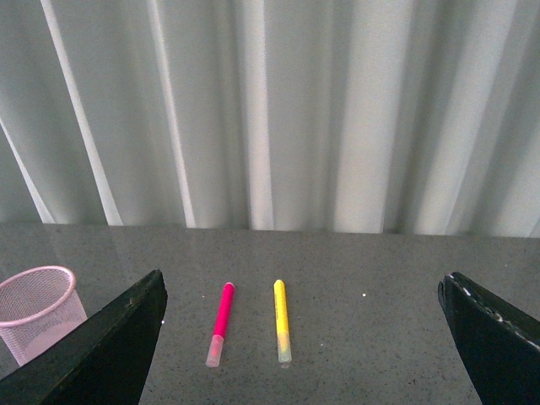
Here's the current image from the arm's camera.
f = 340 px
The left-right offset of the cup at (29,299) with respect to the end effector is 29.3 cm left.
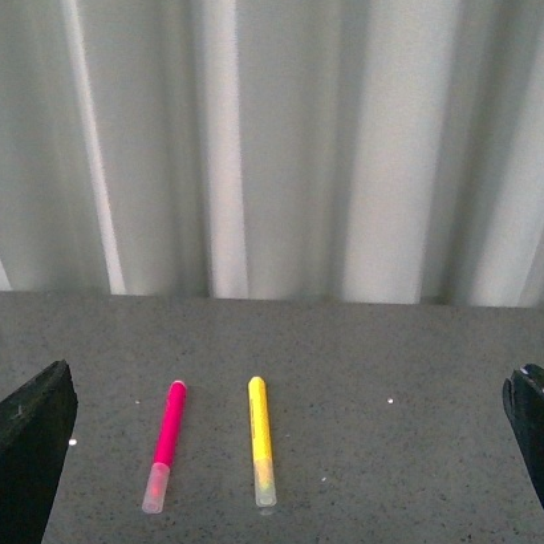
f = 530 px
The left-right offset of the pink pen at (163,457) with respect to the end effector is 7.0 cm left.
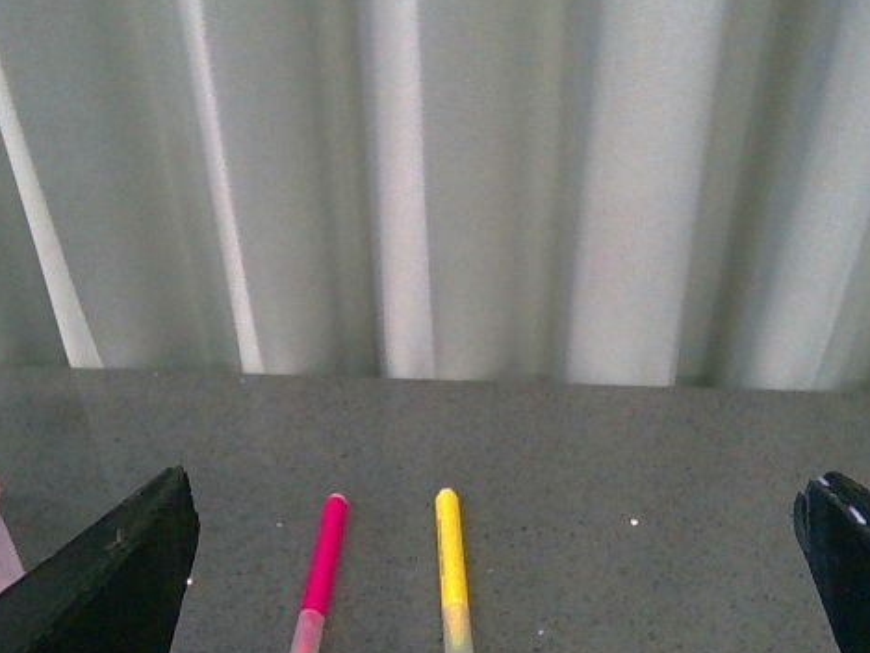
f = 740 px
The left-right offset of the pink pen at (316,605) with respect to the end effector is 7.2 cm left.
